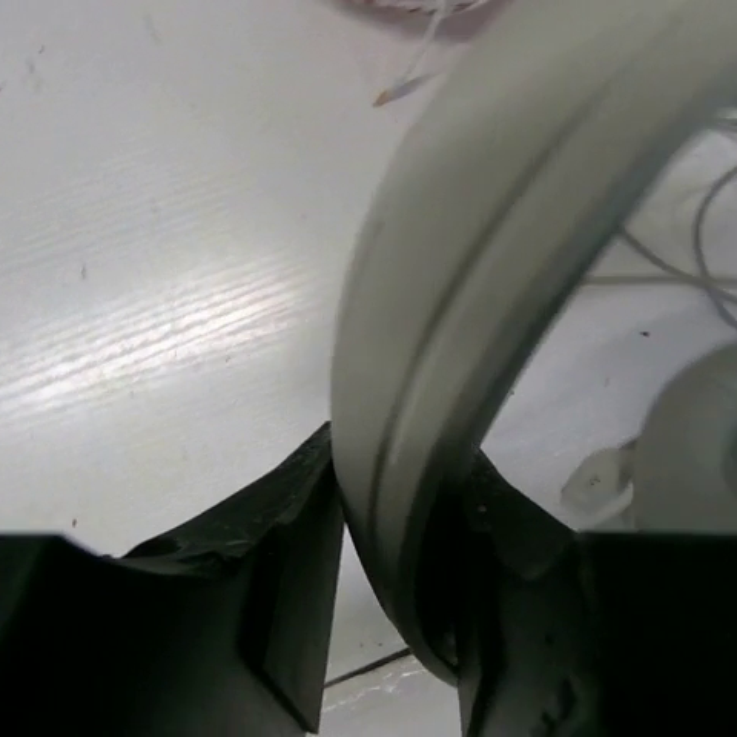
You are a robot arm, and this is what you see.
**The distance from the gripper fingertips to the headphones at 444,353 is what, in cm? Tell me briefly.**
The headphones at 444,353 sits 6.0 cm from the gripper's fingertips.

